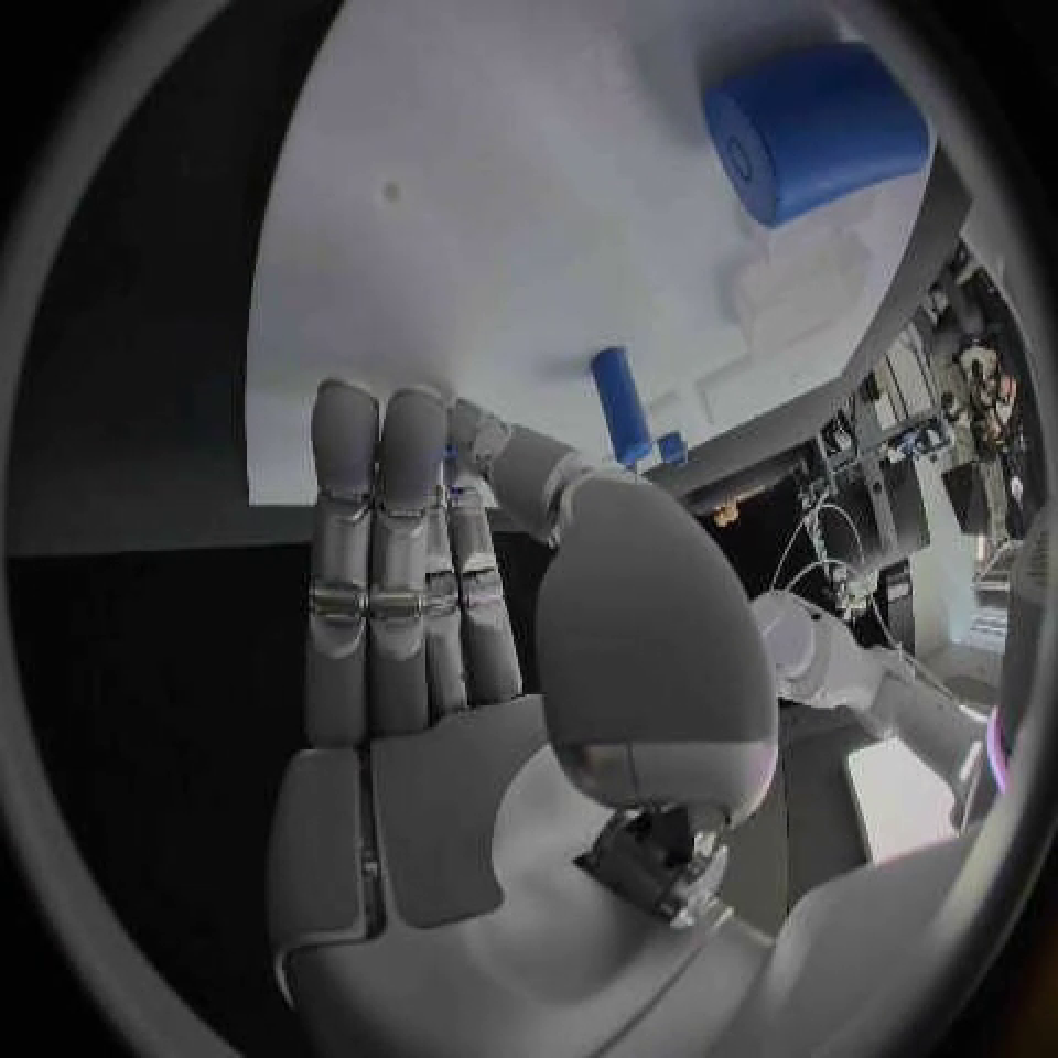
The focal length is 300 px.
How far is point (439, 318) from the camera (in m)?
0.09
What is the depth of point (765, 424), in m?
0.30
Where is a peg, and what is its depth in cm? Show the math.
Position in the image: (624, 404)
Endpoints: (606, 350), (636, 460)
Size in the image = √((636 − 606)² + (460 − 350)²) = 114 px
Physical size ≈ 4.0 cm
Distance from the camera = focal length × physical size ÷ size in the image = 300 × 4.0 ÷ 114 = 10.5 cm
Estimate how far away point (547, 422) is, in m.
0.18
